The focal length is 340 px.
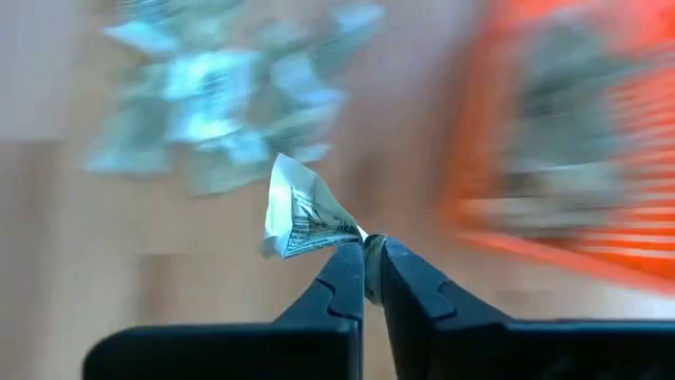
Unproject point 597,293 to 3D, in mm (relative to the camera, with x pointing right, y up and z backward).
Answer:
(141, -56, -186)

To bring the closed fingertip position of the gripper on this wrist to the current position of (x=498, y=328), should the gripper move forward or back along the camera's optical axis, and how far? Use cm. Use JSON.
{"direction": "back", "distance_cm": 7.0}

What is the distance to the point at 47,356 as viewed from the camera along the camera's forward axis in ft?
0.504

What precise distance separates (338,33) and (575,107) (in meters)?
0.132

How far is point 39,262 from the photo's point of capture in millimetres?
158

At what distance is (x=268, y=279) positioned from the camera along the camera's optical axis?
16.8cm

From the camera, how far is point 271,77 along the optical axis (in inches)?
6.89

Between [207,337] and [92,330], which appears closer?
[207,337]

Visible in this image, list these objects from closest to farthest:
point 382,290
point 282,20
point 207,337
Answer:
1. point 207,337
2. point 382,290
3. point 282,20

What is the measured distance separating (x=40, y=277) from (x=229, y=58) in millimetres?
137

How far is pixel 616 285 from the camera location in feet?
0.617

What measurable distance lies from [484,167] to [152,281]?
0.573 feet

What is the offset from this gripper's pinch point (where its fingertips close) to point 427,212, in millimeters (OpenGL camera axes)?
(35, 7, -72)

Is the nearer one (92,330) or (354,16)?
(92,330)

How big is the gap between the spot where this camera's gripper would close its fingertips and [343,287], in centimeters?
3.9

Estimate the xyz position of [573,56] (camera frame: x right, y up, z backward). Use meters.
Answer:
(0.120, 0.070, -0.176)

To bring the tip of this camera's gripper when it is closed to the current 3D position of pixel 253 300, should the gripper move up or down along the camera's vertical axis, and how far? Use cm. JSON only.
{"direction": "down", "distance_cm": 3.5}

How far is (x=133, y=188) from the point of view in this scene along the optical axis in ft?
0.544

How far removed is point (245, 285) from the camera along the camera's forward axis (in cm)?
16.7

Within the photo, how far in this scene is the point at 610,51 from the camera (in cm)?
18.5

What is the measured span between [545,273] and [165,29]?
23.7 cm

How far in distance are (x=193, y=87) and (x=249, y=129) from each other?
33 millimetres

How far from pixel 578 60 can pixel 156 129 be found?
8.52 inches

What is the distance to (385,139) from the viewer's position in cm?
18.3

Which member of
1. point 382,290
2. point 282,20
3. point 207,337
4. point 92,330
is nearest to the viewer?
point 207,337

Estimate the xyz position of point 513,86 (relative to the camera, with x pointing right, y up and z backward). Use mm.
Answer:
(91, 56, -182)

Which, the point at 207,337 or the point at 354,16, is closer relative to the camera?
the point at 207,337
